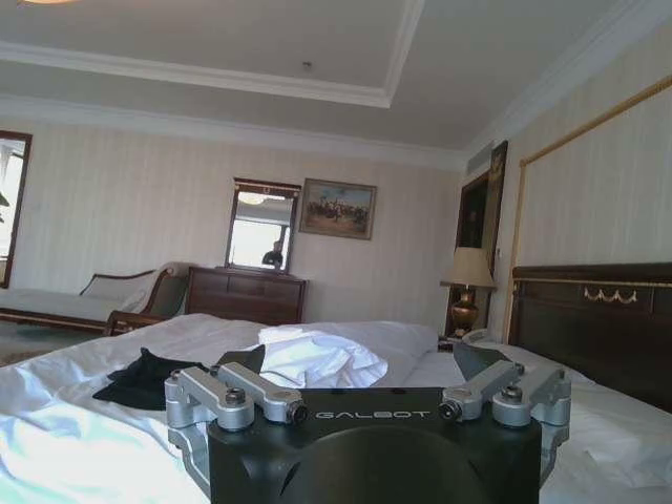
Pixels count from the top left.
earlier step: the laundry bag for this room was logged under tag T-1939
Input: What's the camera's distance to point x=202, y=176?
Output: It's about 445 centimeters away.
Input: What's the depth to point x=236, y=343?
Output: Roughly 185 centimeters.
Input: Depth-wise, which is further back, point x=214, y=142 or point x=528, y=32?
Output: Point x=214, y=142 is the farther one.
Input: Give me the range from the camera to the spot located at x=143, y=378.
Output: 112 centimeters or so.
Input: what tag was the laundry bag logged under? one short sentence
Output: the laundry bag was logged under tag T-1939.
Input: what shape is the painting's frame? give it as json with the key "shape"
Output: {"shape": "rectangle"}
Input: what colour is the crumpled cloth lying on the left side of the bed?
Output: it's black
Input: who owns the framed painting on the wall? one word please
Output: unknown
